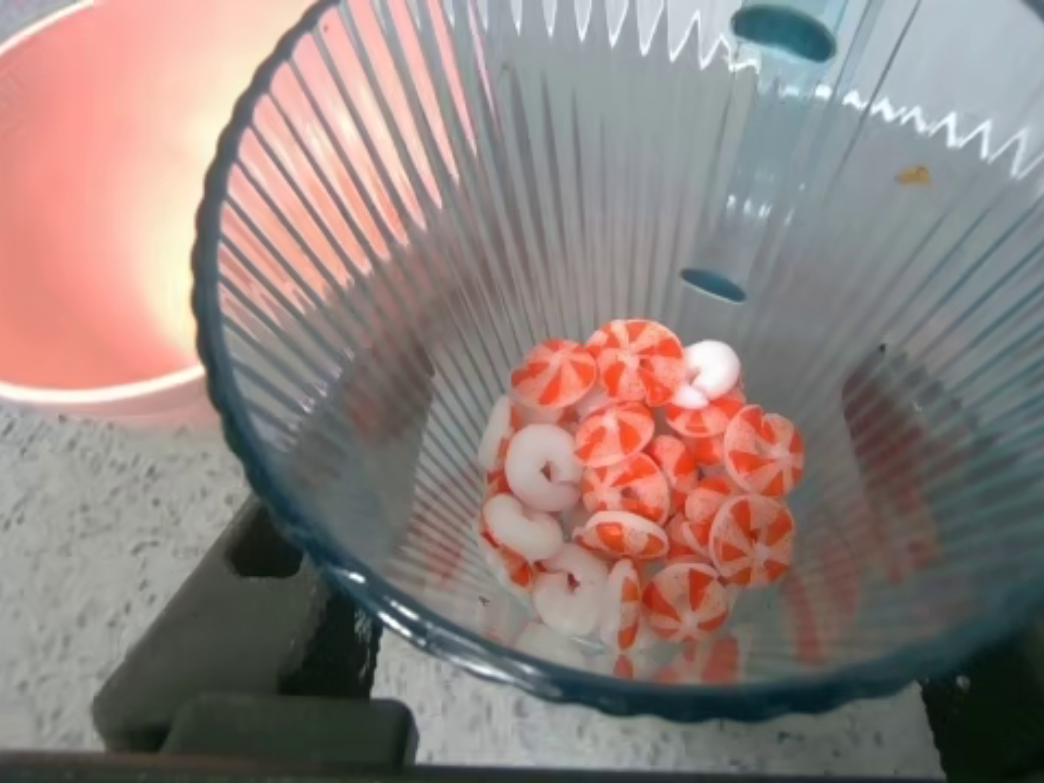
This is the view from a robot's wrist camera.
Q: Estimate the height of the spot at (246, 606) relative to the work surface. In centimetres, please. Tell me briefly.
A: It's 13.0 cm up.
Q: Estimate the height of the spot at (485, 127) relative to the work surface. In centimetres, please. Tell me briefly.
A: It's 11.3 cm up.
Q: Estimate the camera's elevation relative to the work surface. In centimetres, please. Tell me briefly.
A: It's 20.6 cm up.
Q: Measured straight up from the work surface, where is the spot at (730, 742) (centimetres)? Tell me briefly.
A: It's 0.0 cm up.
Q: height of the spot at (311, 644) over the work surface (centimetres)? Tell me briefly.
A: It's 13.0 cm up.
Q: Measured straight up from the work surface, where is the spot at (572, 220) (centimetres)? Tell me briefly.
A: Its height is 9.1 cm.
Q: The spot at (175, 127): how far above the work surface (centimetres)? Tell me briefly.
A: Its height is 4.1 cm.
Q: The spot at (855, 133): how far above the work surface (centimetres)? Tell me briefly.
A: Its height is 11.3 cm.
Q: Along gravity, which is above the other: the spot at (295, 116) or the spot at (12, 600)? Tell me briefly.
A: It's the spot at (295, 116).
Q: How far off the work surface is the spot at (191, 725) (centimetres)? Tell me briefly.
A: Its height is 14.0 cm.
